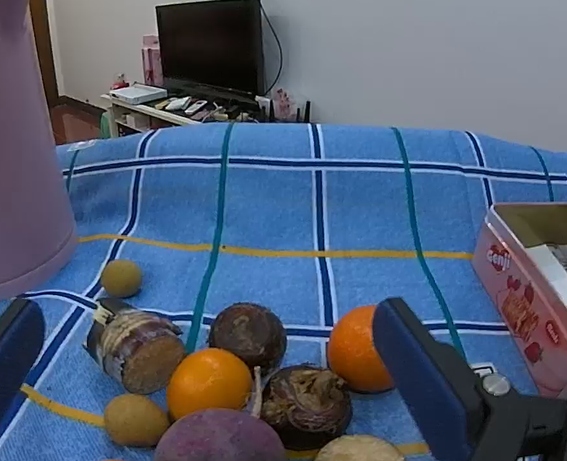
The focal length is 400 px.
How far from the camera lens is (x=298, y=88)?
5.532 ft

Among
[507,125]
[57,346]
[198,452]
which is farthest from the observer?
[507,125]

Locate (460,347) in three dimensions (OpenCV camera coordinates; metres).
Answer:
(0.107, 0.070, 0.211)

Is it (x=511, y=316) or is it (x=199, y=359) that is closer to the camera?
(x=199, y=359)

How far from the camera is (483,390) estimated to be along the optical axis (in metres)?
0.07

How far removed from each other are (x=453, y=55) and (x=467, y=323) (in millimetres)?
1254

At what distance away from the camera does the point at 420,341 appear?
9.0 centimetres

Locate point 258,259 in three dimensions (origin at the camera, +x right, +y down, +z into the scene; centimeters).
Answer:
(-1.8, 2.1, 28.4)

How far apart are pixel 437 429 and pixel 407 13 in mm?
1465

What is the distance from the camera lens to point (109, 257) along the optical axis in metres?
0.27

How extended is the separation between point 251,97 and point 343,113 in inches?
16.47

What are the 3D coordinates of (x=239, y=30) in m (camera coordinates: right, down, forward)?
(-0.169, -0.878, 1.580)

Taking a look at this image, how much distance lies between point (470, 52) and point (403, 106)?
344mm

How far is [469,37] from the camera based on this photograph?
112.3cm

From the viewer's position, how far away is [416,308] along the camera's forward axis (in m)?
0.24

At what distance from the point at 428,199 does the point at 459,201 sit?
3.0cm

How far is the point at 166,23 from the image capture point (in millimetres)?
1851

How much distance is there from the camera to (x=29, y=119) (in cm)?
21.5

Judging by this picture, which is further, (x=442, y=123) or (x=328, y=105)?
(x=328, y=105)

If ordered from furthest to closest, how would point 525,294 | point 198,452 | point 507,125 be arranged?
point 507,125 > point 525,294 > point 198,452

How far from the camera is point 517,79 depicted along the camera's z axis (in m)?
1.07

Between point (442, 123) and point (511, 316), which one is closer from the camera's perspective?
point (511, 316)

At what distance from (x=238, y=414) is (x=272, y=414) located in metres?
0.03
